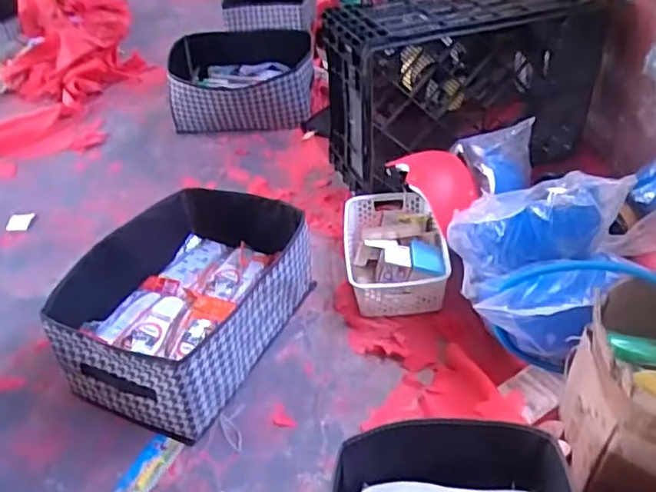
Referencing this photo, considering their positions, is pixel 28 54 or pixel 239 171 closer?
pixel 239 171

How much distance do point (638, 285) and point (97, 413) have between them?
0.885 m

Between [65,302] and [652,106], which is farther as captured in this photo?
[652,106]

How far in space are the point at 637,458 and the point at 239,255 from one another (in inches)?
31.59

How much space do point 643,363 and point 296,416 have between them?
0.534 meters

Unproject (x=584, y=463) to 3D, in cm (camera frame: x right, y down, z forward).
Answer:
(34.9, 29.6, 83.7)

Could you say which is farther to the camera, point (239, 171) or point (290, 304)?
point (239, 171)

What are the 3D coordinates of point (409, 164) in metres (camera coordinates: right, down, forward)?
(0.165, -0.167, 1.253)

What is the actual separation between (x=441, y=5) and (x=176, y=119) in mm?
831

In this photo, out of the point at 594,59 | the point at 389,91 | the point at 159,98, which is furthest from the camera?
the point at 159,98

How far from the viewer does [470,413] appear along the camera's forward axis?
3.289ft

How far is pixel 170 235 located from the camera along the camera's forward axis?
1268mm

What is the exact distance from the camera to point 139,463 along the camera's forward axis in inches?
38.90

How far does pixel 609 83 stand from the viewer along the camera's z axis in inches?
57.57

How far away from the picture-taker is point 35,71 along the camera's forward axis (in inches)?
81.82

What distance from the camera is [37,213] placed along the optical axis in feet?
5.241

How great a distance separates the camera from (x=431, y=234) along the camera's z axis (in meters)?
1.280

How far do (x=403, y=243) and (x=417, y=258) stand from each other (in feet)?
0.216

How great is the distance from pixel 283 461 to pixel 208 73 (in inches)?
53.96

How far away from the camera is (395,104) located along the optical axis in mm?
1301

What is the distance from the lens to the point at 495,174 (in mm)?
1222

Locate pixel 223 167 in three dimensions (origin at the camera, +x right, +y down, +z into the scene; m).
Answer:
(-0.287, -0.216, 1.685)

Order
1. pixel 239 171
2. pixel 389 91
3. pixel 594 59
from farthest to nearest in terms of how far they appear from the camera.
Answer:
pixel 239 171 → pixel 594 59 → pixel 389 91
